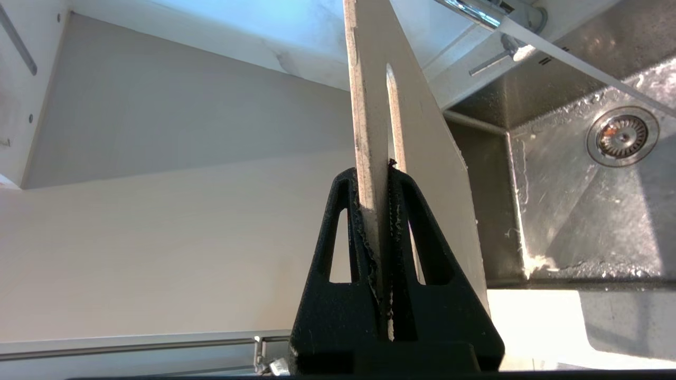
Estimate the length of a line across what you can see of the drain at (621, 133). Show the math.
Physical size ≈ 11.2 cm
Endpoints: (615, 108), (629, 164)
Size in the image = sqrt((629 - 615)^2 + (164 - 108)^2) = 58 px
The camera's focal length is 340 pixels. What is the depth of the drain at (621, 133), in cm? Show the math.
Distance = focal length * physical size / size in the image = 340 * 11.2 / 58 = 65.7 cm
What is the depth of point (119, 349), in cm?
57.1
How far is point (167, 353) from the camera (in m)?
0.609
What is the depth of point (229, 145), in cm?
71.7
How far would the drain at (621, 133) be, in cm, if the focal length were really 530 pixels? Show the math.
Distance = focal length * physical size / size in the image = 530 * 11.2 / 58 = 102.3 cm
